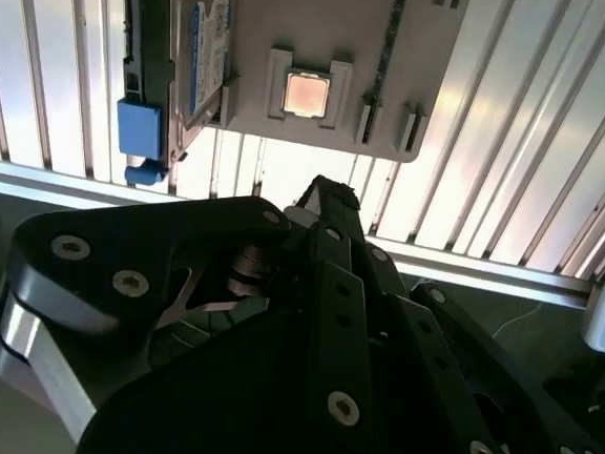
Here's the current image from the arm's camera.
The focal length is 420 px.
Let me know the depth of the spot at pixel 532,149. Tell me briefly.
The spot at pixel 532,149 sits 14.2 inches from the camera.
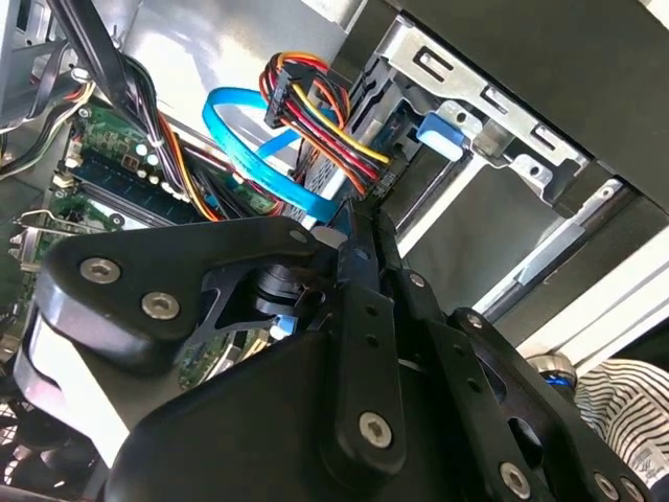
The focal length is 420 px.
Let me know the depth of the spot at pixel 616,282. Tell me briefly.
The spot at pixel 616,282 sits 14.9 inches from the camera.
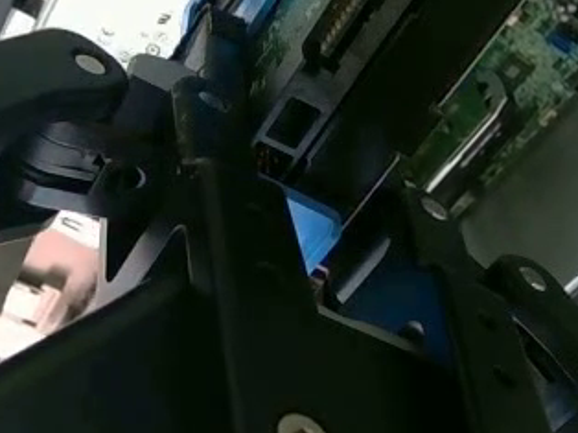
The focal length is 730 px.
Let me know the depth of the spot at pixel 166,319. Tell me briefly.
The spot at pixel 166,319 sits 3.3 inches from the camera.
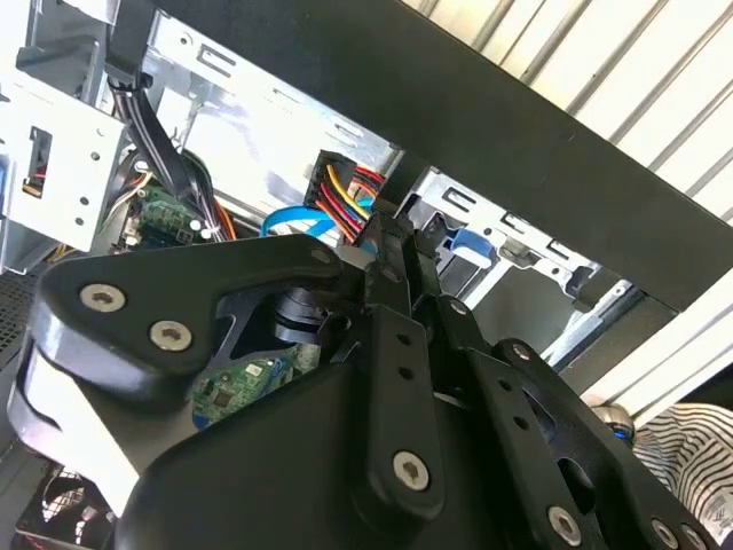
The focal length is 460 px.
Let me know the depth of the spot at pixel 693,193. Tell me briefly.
The spot at pixel 693,193 sits 13.3 inches from the camera.
